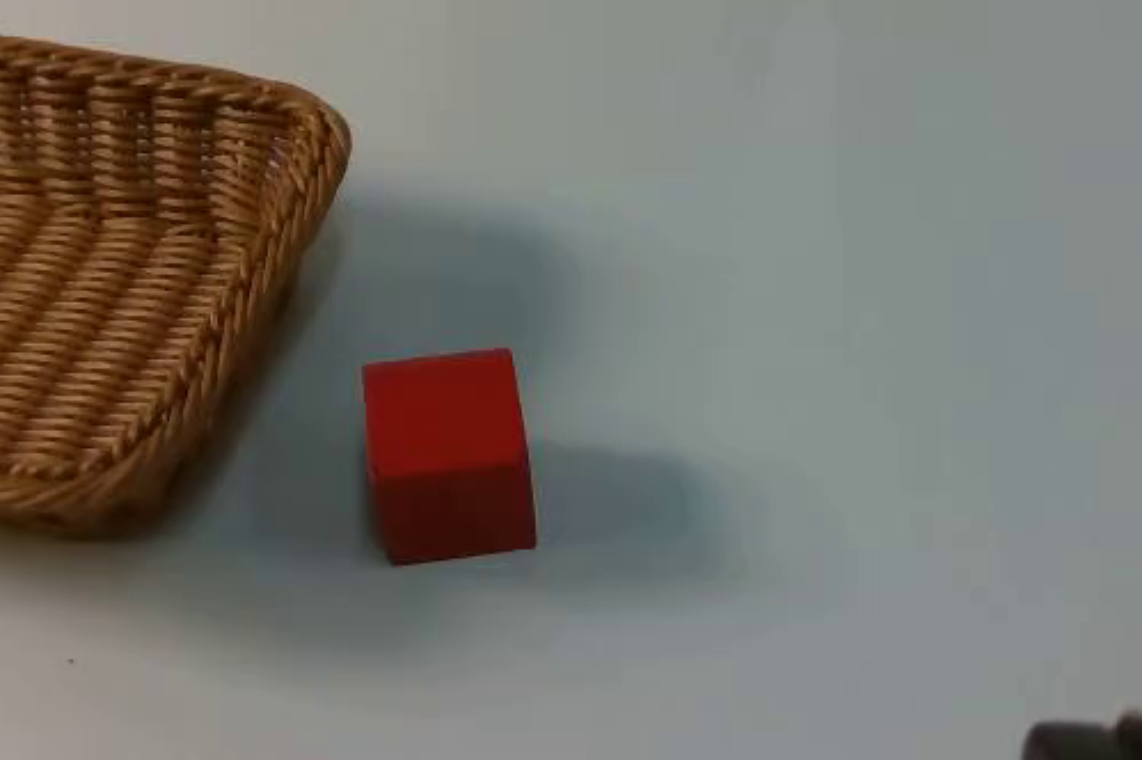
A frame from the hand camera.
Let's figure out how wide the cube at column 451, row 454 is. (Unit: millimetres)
50mm
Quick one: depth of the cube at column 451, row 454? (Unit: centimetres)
42.6cm
